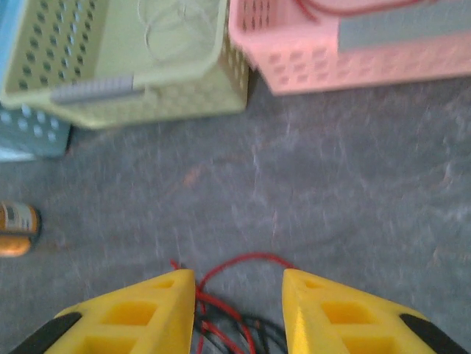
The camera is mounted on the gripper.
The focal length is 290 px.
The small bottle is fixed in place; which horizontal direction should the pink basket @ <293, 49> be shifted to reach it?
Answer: left
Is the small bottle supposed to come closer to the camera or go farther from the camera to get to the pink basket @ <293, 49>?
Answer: closer
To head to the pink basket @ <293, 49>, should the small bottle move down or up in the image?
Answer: up
